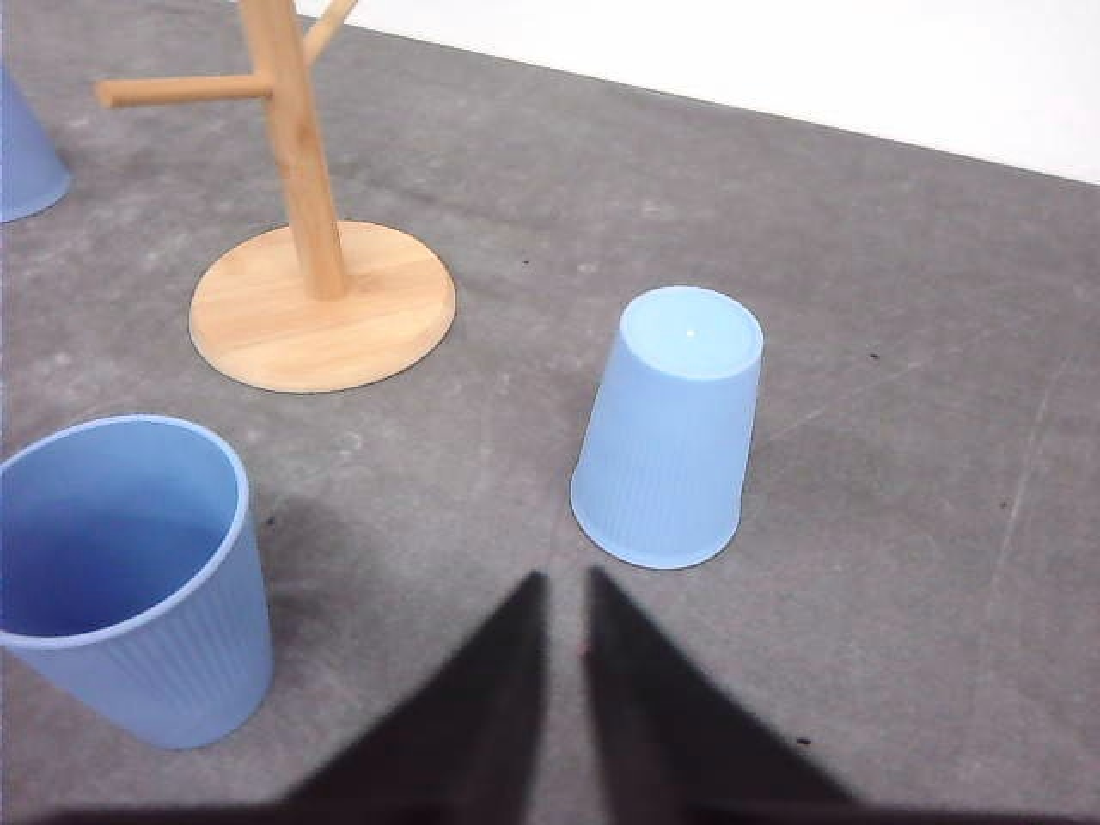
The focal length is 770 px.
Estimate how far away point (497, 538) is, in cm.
36.0
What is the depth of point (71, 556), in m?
0.27
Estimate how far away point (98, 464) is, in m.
0.26
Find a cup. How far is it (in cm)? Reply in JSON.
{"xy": [128, 635], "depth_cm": 20.9}
